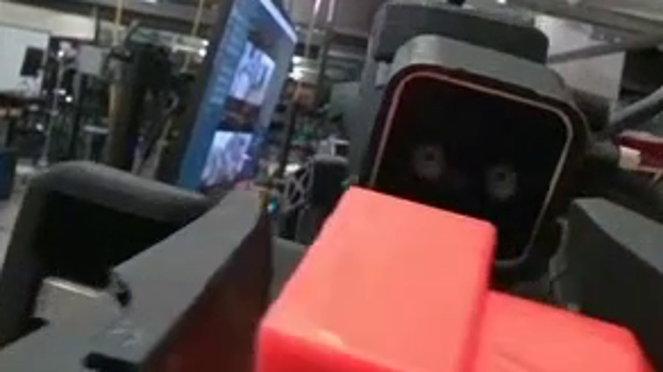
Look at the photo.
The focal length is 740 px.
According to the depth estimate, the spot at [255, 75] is 1322 millimetres from the camera.
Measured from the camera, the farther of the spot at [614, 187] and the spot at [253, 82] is the spot at [253, 82].
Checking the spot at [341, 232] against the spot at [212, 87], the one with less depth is the spot at [341, 232].
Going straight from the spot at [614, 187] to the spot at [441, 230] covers 108 millimetres.
